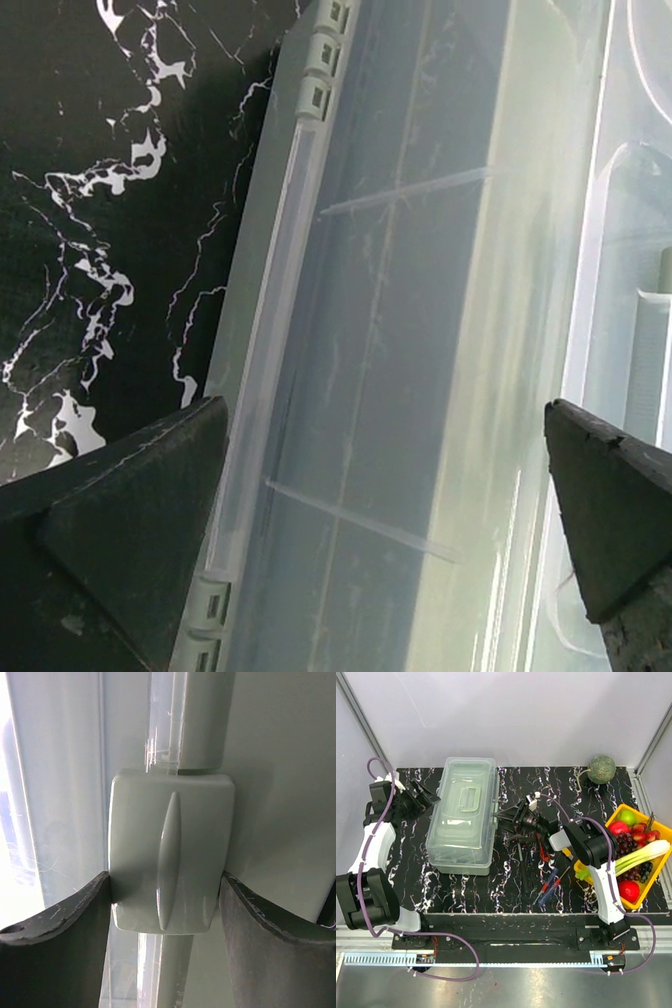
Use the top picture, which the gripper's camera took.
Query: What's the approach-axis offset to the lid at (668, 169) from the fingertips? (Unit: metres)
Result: Looks like 0.121 metres.
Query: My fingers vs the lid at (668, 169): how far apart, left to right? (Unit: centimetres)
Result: Best guess: 11.8 centimetres right.
